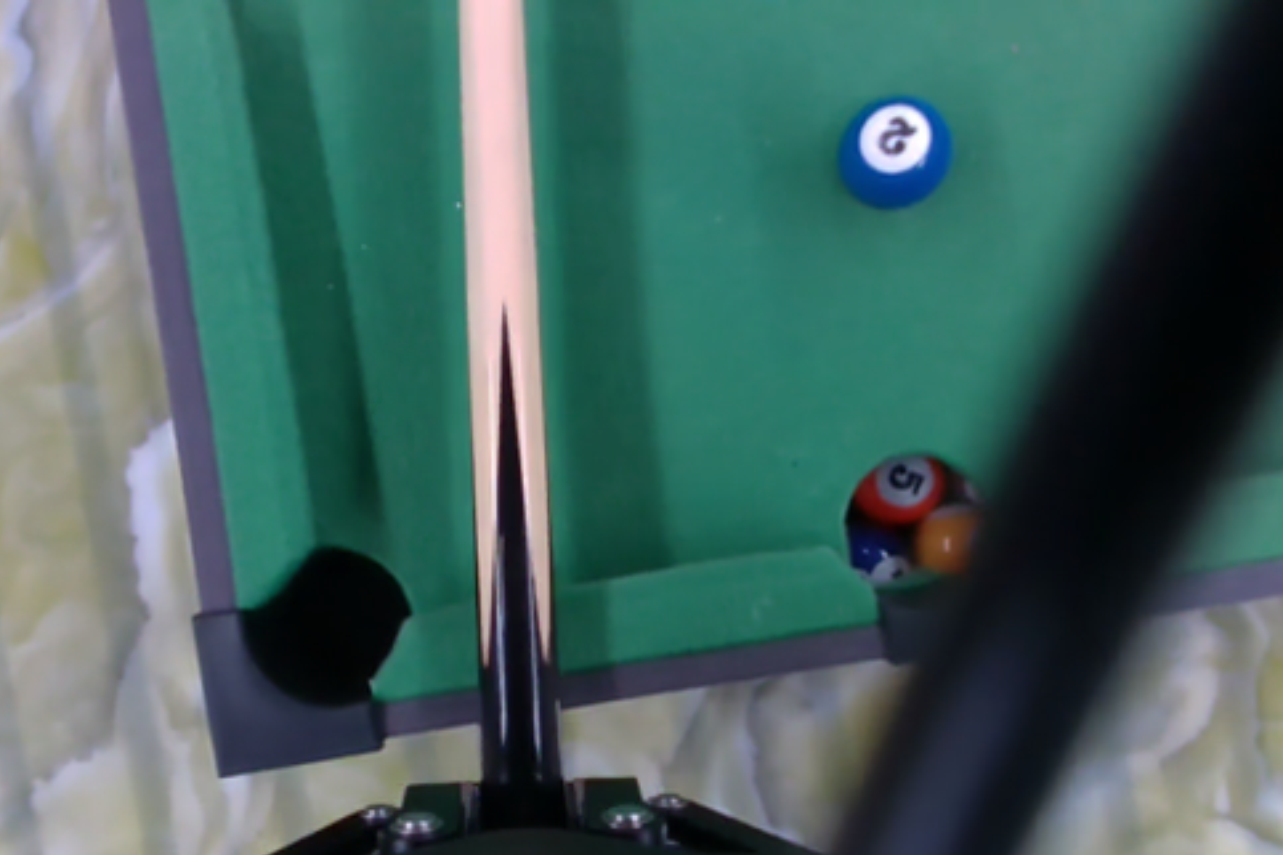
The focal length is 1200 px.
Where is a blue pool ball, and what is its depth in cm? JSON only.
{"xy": [896, 147], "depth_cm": 26.8}
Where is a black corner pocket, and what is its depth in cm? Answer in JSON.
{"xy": [322, 633], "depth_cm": 28.9}
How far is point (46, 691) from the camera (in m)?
0.354
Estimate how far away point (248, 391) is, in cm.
27.7
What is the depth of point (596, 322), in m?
0.294
